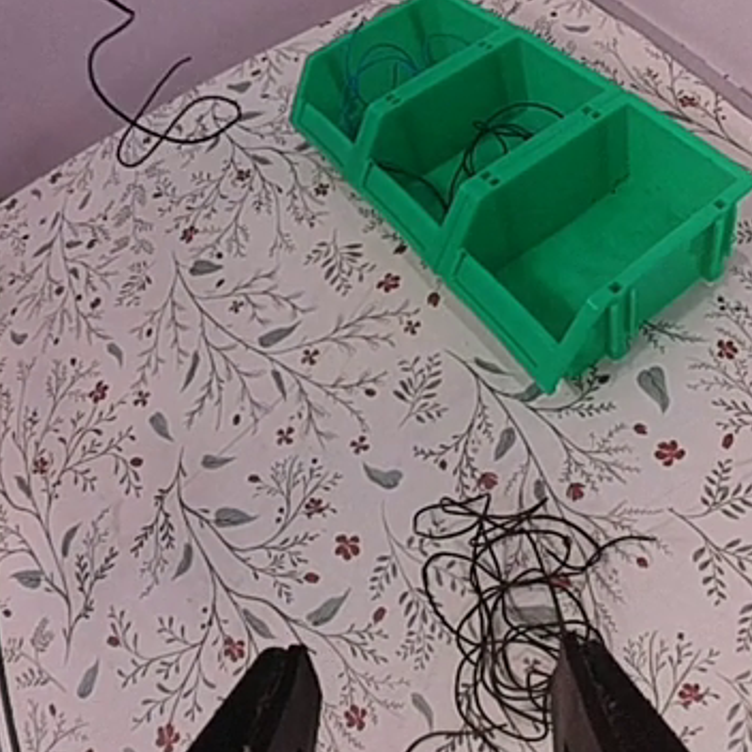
Report the distance the green bins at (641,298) lies ahead of the fingertips along the gripper's heading. Roughly is fine. Spell it out. thirty-three centimetres
Could you tell me how far to the left or right the green bins is from the fingers? Roughly is fine. Spell it out. right: thirteen centimetres
